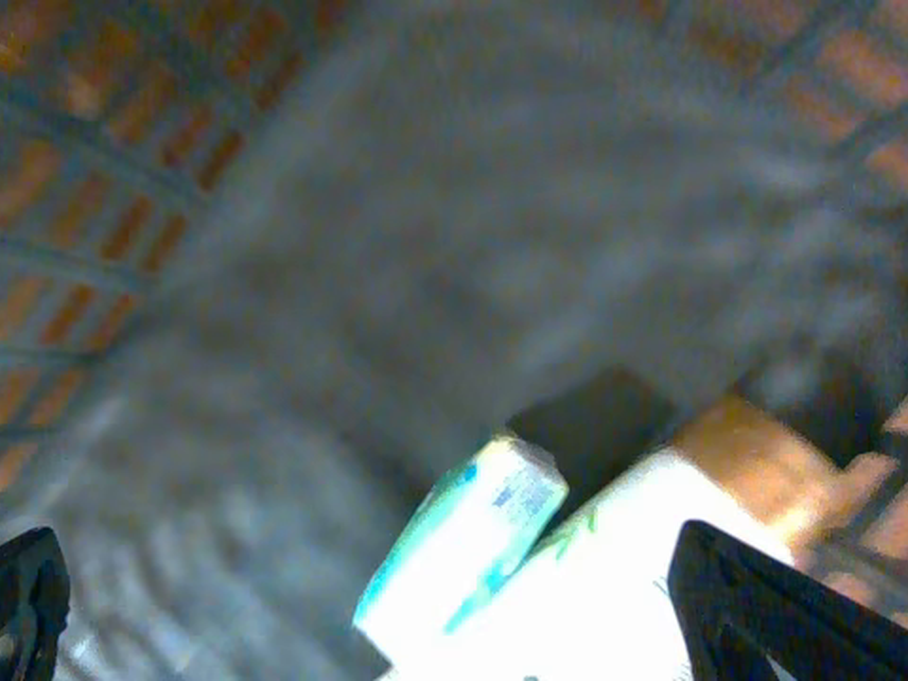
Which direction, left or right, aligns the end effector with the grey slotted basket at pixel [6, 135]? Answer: For the grey slotted basket at pixel [6, 135], it's left.
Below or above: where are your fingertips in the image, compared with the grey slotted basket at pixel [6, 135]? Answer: The fingertips appear below the grey slotted basket at pixel [6, 135] in the image.
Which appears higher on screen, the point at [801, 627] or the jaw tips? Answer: In the photo, the jaw tips appear higher than the point at [801, 627].
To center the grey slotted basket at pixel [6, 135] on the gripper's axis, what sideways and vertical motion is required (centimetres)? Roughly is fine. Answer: Aligning the claw with the grey slotted basket at pixel [6, 135] in the gripper frame takes 9 cm to the left and 5 cm up.
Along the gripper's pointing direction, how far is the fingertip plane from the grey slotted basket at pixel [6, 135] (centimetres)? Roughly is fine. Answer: About 9 cm along the axis.
